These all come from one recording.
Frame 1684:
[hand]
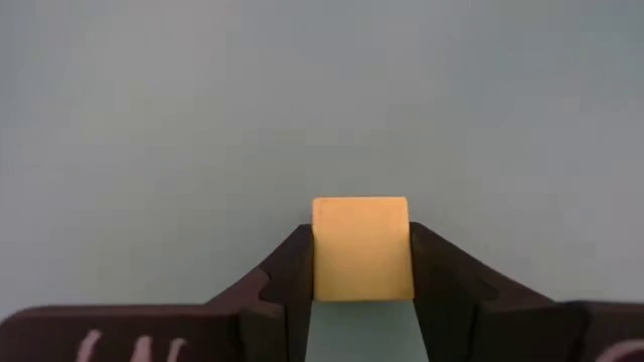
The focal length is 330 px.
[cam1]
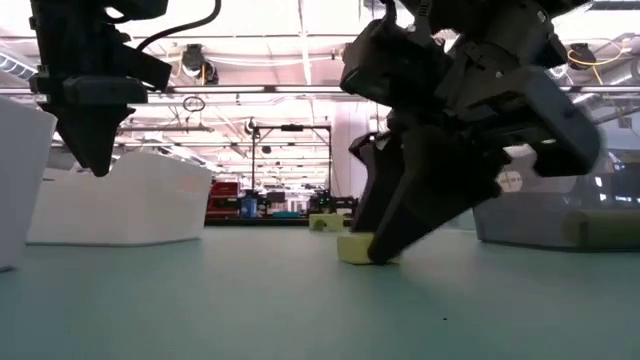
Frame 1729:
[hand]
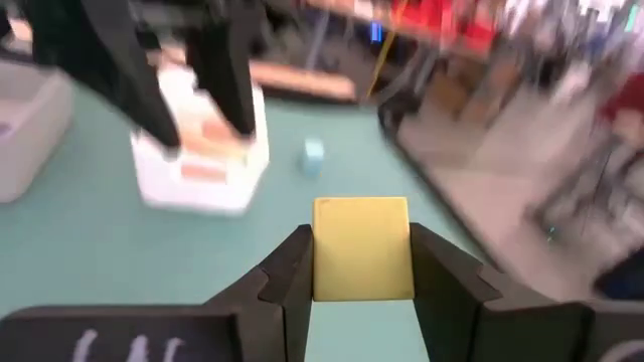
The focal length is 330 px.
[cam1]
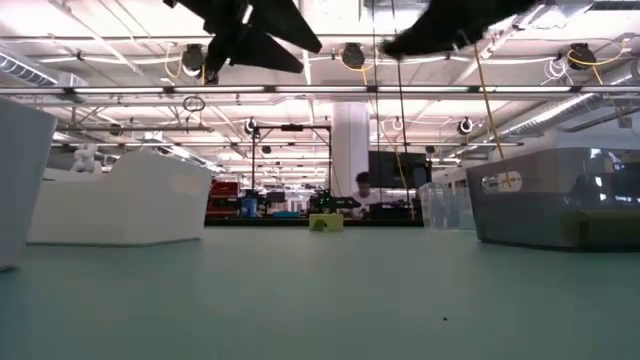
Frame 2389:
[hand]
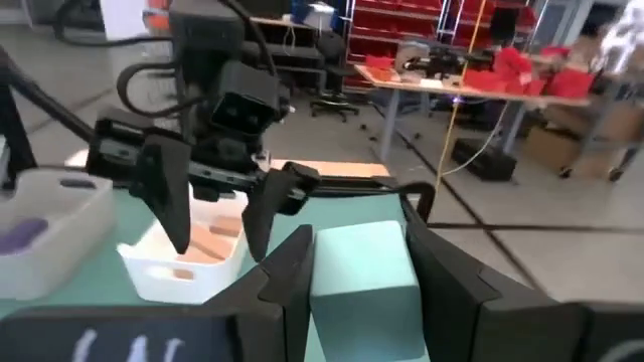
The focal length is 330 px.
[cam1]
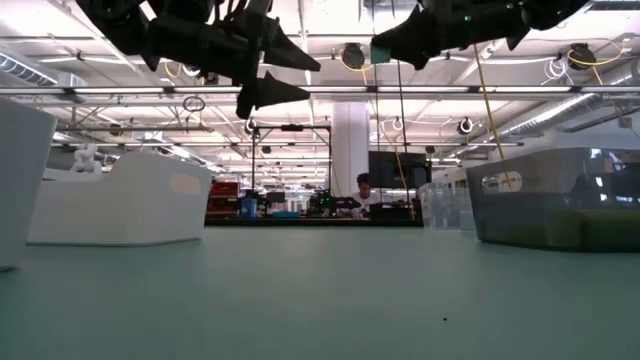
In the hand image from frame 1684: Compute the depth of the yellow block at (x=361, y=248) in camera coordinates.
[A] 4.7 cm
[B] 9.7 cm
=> B
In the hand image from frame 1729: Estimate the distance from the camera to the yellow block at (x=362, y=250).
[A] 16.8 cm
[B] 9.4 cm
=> B
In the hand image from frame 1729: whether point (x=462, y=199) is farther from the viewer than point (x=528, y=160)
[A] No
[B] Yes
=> A
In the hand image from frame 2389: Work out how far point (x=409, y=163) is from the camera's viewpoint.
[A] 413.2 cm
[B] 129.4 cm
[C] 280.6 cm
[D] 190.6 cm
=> C
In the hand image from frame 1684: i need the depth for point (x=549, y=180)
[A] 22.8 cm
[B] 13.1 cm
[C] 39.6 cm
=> B
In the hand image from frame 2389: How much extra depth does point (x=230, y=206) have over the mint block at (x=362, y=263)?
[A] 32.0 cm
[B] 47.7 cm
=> B
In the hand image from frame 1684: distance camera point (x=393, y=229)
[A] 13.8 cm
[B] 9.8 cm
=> B
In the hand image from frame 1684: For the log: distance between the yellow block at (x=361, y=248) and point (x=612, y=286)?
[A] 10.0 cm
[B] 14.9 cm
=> A
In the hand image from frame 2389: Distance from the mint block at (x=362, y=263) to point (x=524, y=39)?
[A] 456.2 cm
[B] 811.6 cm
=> A
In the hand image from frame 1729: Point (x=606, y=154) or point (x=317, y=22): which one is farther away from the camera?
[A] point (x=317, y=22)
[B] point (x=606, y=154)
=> A
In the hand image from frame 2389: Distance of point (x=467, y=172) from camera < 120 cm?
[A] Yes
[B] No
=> B
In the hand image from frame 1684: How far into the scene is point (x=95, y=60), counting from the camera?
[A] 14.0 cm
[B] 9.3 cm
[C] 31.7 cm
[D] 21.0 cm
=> A
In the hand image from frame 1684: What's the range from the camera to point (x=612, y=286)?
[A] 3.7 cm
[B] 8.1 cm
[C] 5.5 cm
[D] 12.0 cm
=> D
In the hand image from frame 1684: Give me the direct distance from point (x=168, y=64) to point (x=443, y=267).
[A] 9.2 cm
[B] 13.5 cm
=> B
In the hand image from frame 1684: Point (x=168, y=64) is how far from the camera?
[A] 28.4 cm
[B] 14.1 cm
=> B
